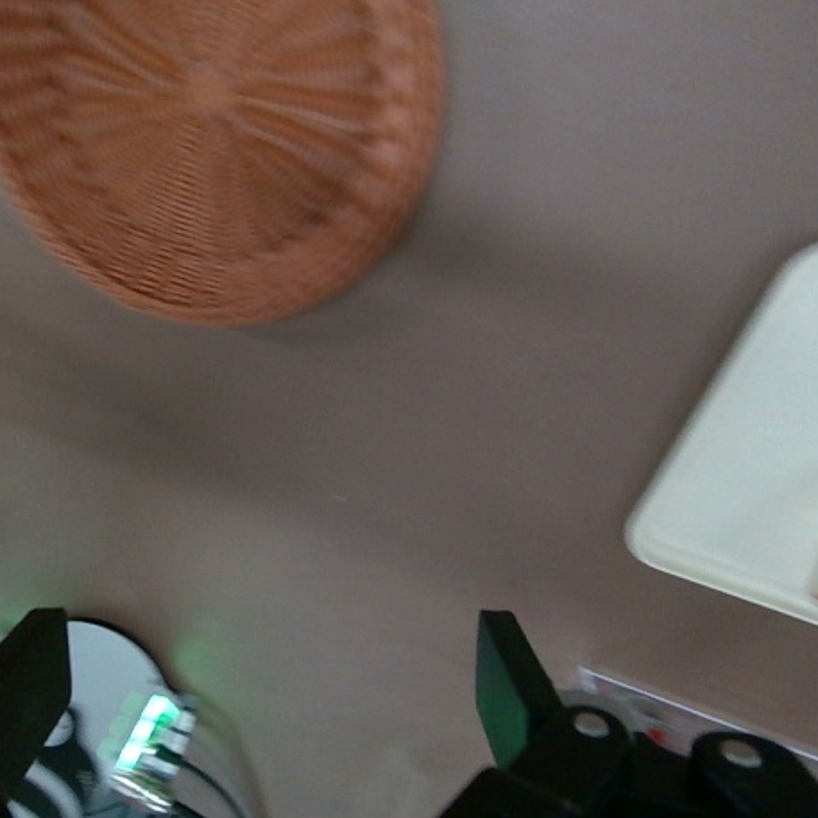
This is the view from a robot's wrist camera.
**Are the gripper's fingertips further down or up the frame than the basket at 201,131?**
In the frame, the gripper's fingertips appear further down.

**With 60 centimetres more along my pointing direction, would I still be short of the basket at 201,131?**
No

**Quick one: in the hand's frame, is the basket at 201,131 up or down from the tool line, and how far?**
It's 17.7 centimetres up in the gripper's frame.

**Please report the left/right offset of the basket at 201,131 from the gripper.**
Close to 7.2 centimetres left.

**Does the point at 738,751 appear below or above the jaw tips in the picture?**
The point at 738,751 appears below the jaw tips in the picture.

